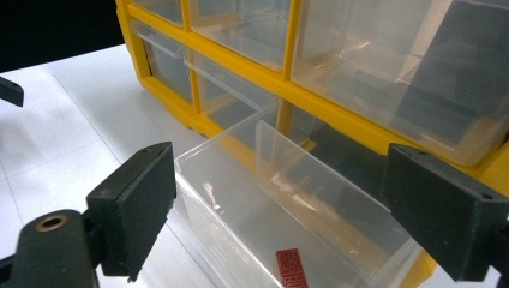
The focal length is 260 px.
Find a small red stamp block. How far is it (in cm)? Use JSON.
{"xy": [291, 269], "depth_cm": 16.1}
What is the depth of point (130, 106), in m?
0.354
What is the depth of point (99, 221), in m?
0.063
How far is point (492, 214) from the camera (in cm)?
6.1
